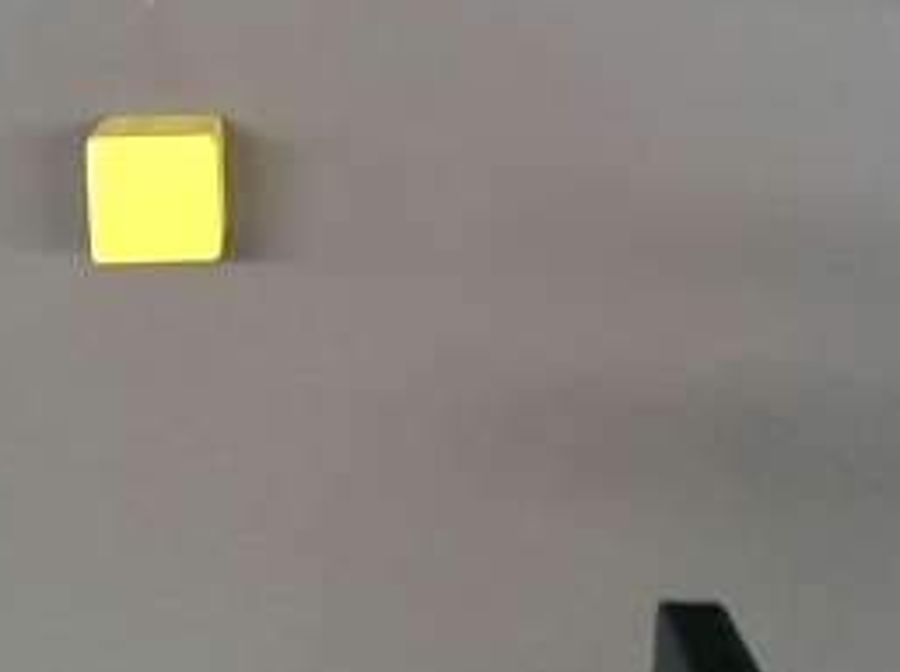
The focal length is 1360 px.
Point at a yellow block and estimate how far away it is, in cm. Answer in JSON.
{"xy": [152, 162], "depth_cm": 51.2}
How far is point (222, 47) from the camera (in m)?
0.556
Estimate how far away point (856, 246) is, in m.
0.575
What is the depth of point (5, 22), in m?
0.553
